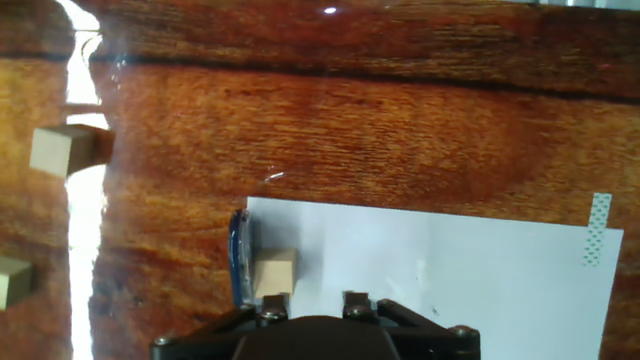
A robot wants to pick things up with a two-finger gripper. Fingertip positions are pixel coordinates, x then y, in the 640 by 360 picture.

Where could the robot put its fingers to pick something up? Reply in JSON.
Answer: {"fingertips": [[59, 187], [72, 104]]}

